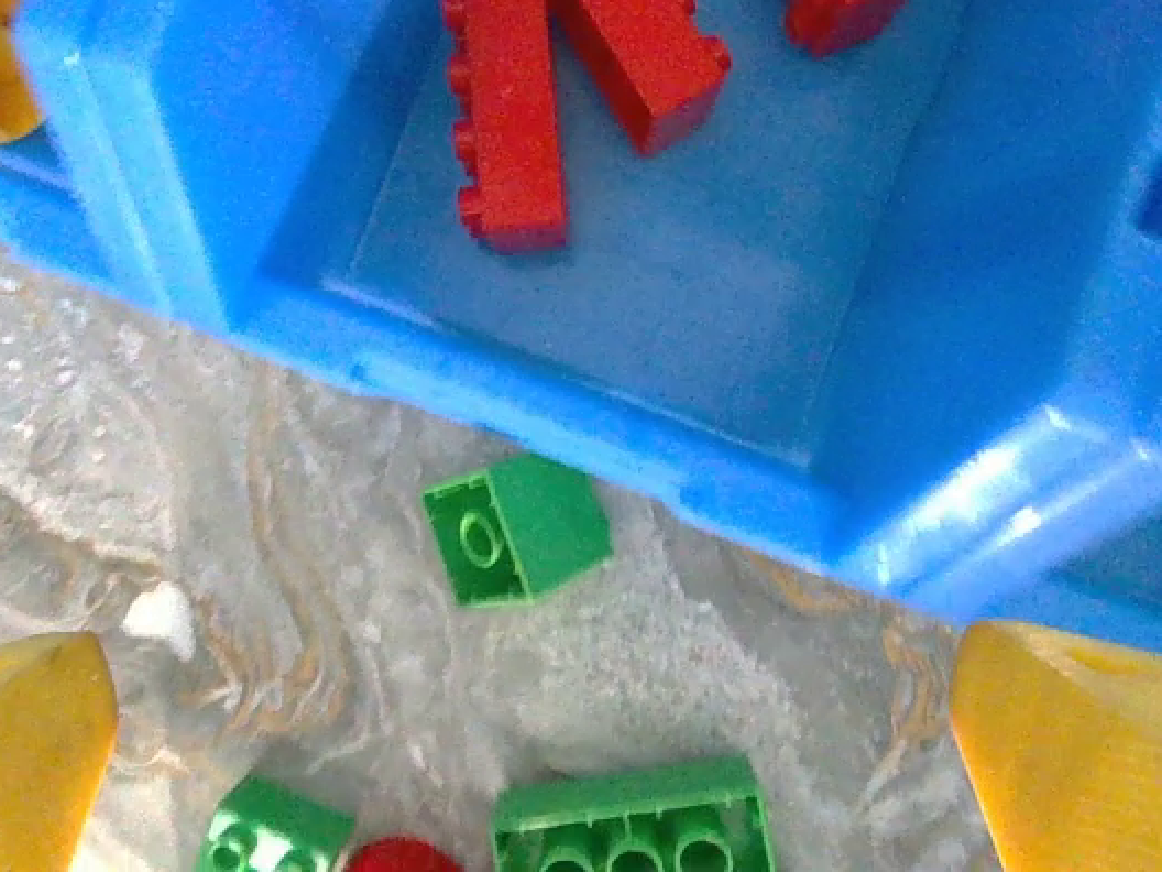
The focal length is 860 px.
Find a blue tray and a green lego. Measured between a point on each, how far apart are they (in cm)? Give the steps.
Blue tray: pixel (896, 327), depth ≈ 17.9 cm
Green lego: pixel (518, 525), depth ≈ 19.6 cm
Gap across the image ≈ 9.1 cm
Depth gap = 19.6 - 17.9 = 1.7 cm
Distance = √(gap across the image² + depth gap²) = √(9.1² + 1.7²) = 9.3 cm
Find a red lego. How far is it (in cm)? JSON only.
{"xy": [626, 18], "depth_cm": 19.9}
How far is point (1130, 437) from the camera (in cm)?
10.9
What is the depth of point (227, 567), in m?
0.23
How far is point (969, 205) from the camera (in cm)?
16.4
